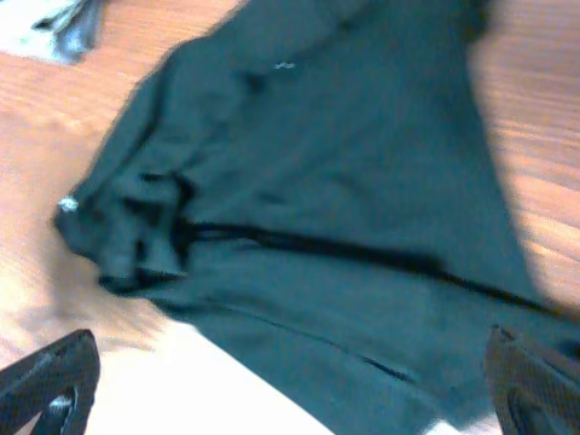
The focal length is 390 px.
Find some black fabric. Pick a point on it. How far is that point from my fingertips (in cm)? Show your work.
Where the fingertips would meet: at (286, 359), depth ~ 9.5 cm
Black fabric: at (293, 210), depth ~ 33.9 cm
Ahead = object depth - fingertip depth = 33.9 - 9.5 = 24.4 cm
Right of the fingertips ~ 0.5 cm
Down from the fingertips ~ -3.9 cm
Total distance = sqrt(ahead**2 + right**2 + down**2) = sqrt(24.4**2 + 0.5**2 + (-3.9)**2) = 24.7 cm
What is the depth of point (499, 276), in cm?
28.5
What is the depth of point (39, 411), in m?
0.077
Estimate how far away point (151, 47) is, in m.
0.396
